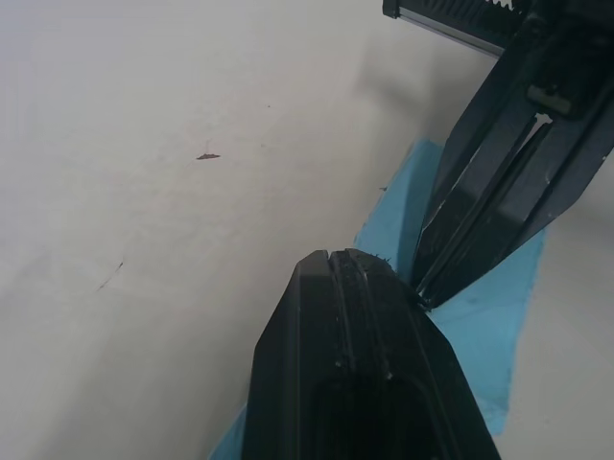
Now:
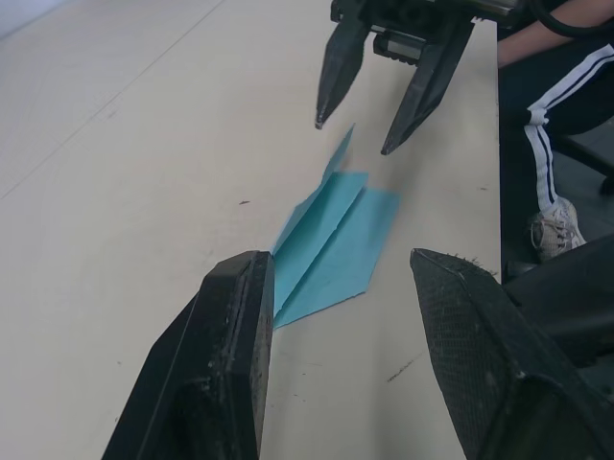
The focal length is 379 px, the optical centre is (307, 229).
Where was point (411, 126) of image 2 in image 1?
moved
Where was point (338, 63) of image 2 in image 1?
moved
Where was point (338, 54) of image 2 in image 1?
moved
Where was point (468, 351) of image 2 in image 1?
on the gripper
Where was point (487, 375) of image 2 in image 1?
on the gripper
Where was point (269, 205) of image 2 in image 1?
[258, 154]
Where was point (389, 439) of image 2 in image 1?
out of view
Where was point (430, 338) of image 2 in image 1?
on the gripper
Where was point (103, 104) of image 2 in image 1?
out of view
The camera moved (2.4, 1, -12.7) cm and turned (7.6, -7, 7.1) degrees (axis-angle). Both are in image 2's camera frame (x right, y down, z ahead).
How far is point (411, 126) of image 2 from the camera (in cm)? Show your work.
Match in image 1: it moved, so can't triangulate
Depth by eye ~ 16.5 cm
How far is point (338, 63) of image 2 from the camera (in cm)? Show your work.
Match in image 1: it moved, so can't triangulate
Depth by eye ~ 17.8 cm
